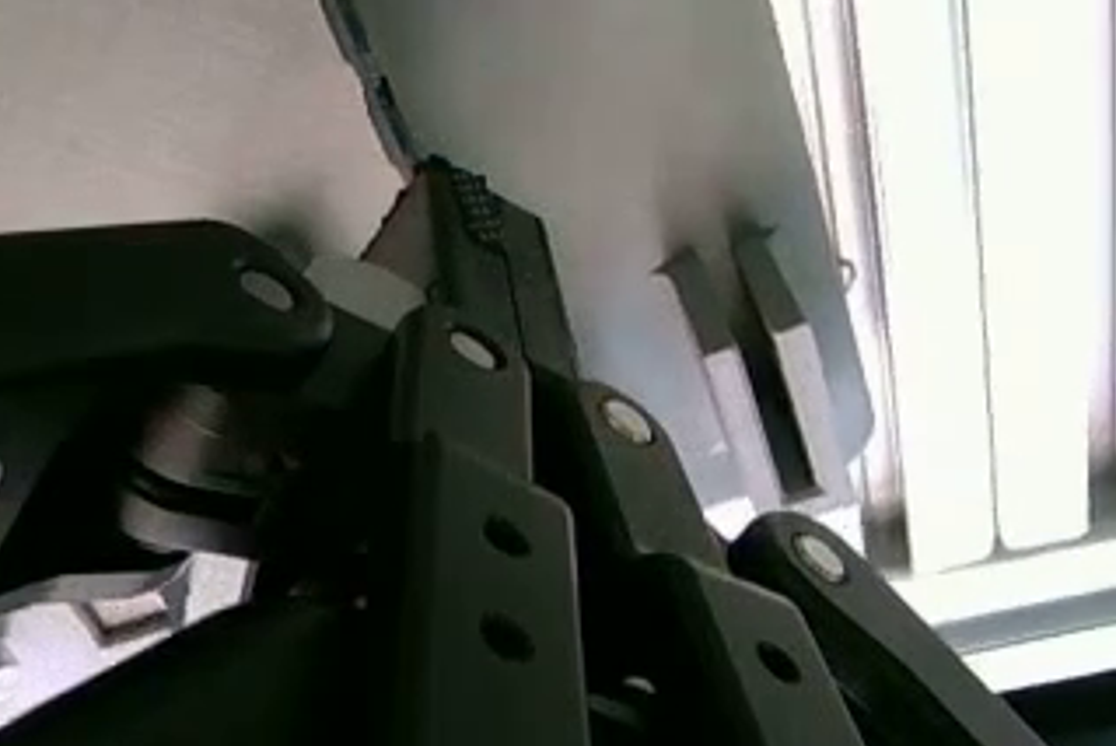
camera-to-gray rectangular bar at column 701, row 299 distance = 199 mm.
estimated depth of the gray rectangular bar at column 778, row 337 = 188 mm.
